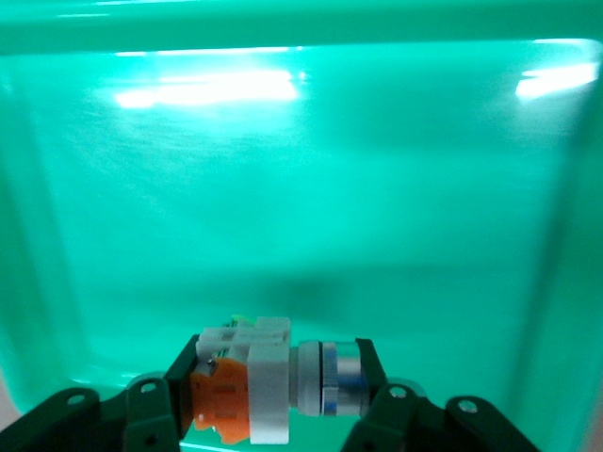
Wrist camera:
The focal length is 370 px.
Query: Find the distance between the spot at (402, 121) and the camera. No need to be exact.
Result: Its depth is about 17 cm.
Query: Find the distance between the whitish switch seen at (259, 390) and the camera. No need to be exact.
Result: Its depth is about 12 cm.
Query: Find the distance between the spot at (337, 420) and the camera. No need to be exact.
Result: Its depth is about 23 cm.
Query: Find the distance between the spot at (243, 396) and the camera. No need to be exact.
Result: Its depth is about 12 cm.
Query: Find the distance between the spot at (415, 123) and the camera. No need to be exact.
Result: Its depth is about 17 cm.
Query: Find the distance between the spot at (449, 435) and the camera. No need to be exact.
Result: Its depth is about 10 cm.
